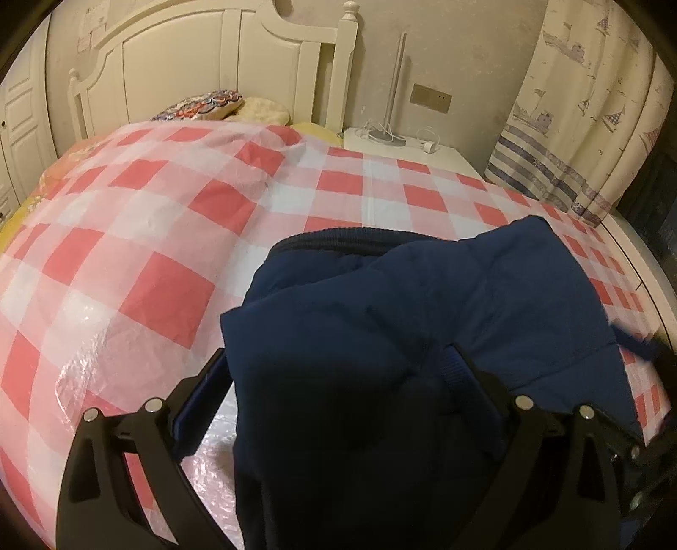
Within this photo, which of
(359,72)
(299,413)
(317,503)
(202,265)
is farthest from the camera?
(359,72)

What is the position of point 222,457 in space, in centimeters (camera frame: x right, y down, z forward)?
(-6.2, 9.7, 10.7)

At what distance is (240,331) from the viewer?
0.345 feet

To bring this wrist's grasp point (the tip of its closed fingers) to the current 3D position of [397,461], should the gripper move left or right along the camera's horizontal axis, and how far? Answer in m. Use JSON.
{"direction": "right", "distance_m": 0.022}

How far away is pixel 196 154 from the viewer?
0.810ft

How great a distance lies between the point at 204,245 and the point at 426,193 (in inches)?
11.49

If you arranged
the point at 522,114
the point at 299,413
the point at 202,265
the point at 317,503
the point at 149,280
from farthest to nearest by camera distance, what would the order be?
the point at 522,114 > the point at 202,265 > the point at 149,280 > the point at 299,413 > the point at 317,503

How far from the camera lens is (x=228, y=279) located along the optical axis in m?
0.195

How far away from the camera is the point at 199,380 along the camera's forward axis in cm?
8.1

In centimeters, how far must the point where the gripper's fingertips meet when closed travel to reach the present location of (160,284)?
13.0

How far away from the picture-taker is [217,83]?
782 mm

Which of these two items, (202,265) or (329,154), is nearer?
(202,265)

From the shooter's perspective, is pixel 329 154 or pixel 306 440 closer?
pixel 306 440

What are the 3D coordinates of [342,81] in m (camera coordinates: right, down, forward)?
(0.020, -0.753, 0.795)

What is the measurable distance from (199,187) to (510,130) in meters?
1.028

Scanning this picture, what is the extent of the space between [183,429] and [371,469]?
6.6cm

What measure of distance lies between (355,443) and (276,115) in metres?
0.997

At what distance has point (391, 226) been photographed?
0.903ft

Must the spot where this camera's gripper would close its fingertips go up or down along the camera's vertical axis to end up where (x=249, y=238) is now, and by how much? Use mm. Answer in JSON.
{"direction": "up", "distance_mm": 71}

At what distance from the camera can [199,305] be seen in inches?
6.60

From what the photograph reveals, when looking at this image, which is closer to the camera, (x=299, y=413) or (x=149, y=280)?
(x=299, y=413)

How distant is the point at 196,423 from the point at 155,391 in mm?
79

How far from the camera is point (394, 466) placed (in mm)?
76

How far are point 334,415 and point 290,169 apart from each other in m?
0.314

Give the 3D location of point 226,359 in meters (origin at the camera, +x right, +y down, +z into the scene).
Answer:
(-0.046, 0.034, 0.099)

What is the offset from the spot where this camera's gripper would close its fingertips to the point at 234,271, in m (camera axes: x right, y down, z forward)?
(-0.084, -0.040, 0.072)

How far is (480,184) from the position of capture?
40.7cm
